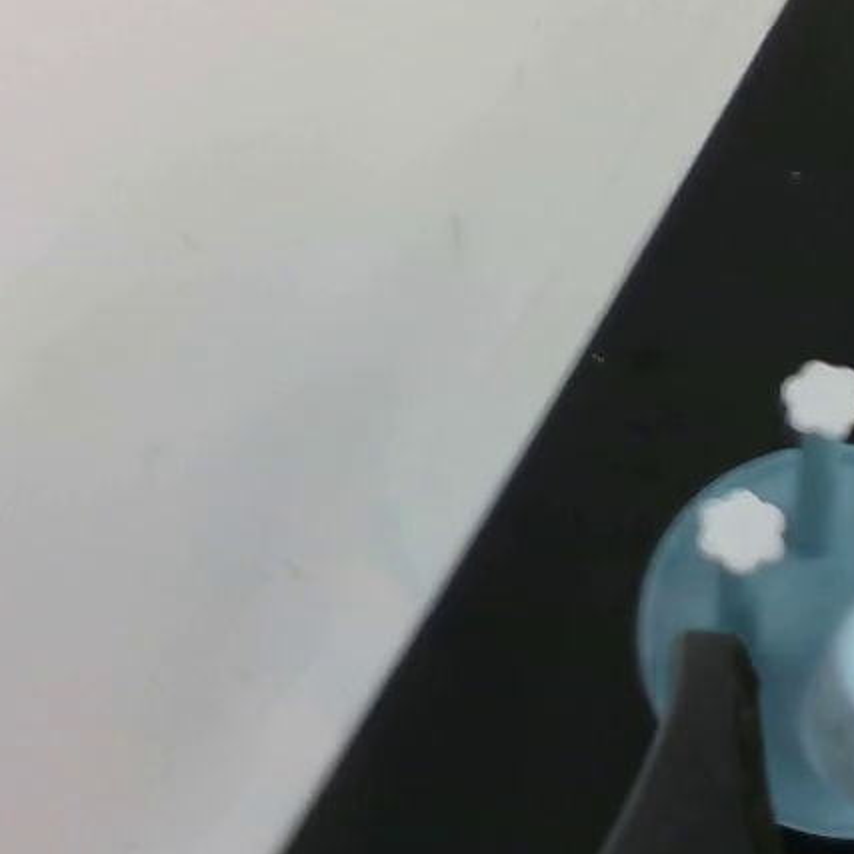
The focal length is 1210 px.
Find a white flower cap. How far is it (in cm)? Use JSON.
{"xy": [741, 529], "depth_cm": 43.8}
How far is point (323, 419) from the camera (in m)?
0.458
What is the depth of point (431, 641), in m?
0.604
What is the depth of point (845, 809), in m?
0.529
